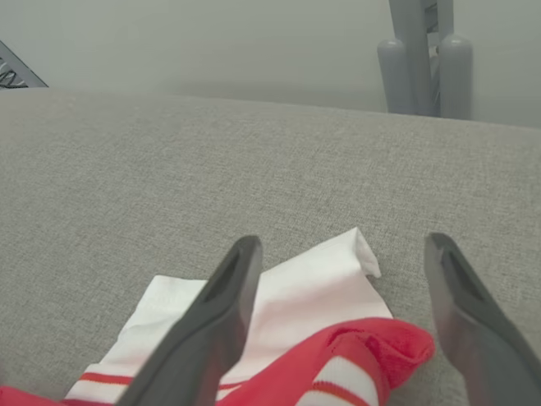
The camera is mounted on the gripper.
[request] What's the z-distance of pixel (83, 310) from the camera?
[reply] Approximately 236 mm.
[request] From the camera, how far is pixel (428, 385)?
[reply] Estimated at 137 mm.
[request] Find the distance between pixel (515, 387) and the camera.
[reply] Around 60 mm.
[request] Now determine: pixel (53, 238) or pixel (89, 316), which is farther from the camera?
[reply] Pixel (53, 238), it's more distant.
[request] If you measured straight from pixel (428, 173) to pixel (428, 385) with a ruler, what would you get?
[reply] Around 106 mm.
